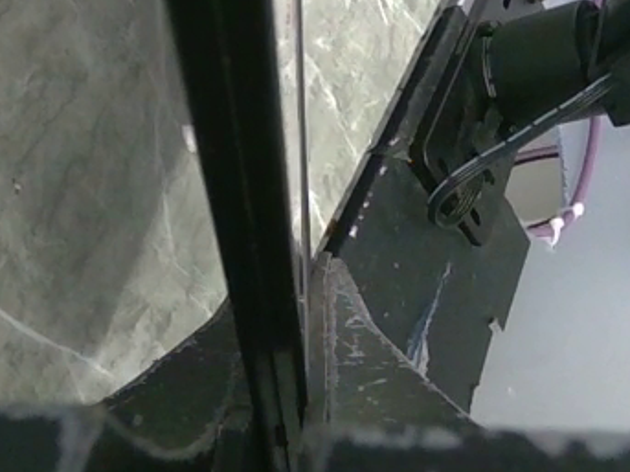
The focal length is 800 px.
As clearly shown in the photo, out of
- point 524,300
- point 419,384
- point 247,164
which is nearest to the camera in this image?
point 247,164

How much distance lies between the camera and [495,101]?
1.384 ft

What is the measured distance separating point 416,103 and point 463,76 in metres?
0.040

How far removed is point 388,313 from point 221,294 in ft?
0.313

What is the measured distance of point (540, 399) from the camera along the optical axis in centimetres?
44.9

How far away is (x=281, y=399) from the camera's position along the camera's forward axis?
0.083 meters

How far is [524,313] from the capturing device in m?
0.448

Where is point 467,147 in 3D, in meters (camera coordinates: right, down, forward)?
(0.079, -0.046, 0.406)

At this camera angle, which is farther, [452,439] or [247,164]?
[247,164]

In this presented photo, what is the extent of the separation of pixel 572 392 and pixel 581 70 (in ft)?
0.664

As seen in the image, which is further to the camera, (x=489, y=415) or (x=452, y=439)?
(x=489, y=415)

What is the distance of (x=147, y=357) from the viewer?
25.4 centimetres

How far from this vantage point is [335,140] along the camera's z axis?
34.0 centimetres

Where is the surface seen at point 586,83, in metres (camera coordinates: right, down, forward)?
(0.135, -0.075, 0.382)

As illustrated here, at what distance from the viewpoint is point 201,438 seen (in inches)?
2.73

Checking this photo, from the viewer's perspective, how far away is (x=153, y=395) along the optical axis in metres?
0.083

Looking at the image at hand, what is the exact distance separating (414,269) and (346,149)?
66mm

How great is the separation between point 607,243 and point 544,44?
212 millimetres

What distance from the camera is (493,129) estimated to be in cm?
42.6

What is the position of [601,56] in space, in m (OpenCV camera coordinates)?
(0.136, -0.085, 0.366)

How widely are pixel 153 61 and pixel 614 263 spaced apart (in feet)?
1.343

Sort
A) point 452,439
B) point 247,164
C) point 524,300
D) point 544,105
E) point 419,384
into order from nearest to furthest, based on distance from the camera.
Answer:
point 452,439 → point 247,164 → point 419,384 → point 544,105 → point 524,300
